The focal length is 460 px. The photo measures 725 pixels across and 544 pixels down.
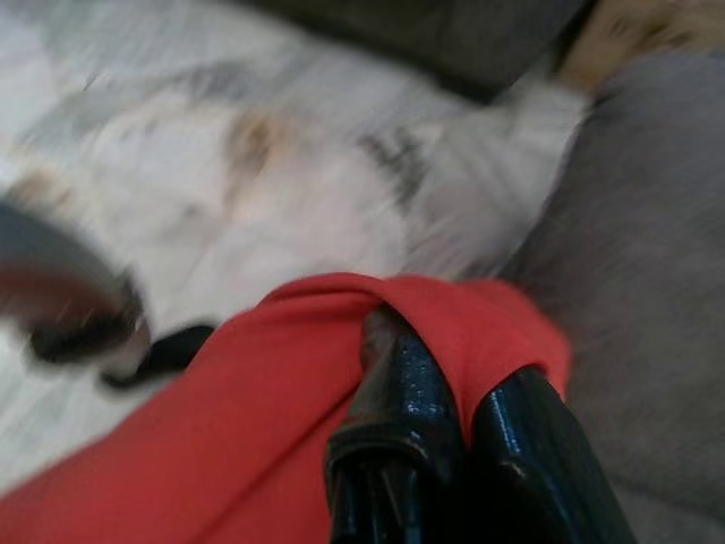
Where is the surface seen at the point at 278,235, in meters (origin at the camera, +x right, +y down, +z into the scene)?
(-0.149, -0.054, 0.831)

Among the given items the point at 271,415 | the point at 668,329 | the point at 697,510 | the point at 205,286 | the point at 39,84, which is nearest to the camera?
the point at 271,415

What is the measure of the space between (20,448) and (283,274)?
0.45 metres

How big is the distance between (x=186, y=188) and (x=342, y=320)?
81.7 centimetres

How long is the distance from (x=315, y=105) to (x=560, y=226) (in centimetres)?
78.5

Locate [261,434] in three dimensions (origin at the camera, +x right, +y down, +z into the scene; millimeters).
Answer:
(-22, 38, 102)

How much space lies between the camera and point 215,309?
2.494 ft

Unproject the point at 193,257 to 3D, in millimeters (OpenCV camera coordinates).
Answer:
(-290, -12, 793)

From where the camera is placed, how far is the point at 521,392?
0.06 meters

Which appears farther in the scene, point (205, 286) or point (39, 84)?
point (39, 84)

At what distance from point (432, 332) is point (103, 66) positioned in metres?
1.10

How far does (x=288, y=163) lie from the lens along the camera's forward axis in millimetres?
893

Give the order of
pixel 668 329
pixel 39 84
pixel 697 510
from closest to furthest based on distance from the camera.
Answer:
pixel 668 329 < pixel 697 510 < pixel 39 84

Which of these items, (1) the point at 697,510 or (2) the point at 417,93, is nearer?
(1) the point at 697,510

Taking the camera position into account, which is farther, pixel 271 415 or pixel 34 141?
pixel 34 141

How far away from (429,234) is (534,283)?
59.6 cm

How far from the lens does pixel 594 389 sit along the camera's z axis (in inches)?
9.98

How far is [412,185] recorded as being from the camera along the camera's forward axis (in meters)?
0.90

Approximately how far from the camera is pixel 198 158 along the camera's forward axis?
2.870 feet

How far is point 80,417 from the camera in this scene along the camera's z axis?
67.0cm

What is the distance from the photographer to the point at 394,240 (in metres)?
0.85

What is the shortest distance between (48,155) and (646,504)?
100.4 centimetres

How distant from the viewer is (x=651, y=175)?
0.821 feet
